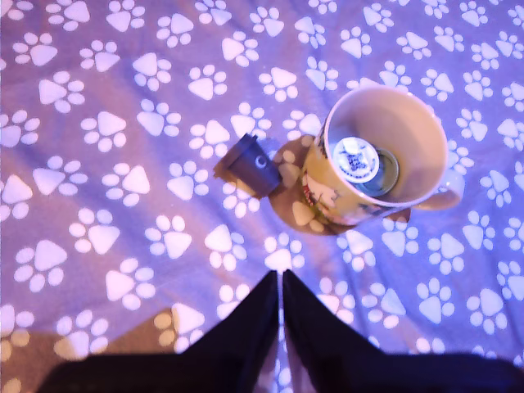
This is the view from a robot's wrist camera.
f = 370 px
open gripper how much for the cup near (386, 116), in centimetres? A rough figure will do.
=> 9
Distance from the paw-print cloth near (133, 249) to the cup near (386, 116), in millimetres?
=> 200
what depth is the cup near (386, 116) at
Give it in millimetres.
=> 262
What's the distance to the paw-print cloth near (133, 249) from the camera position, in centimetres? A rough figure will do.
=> 26
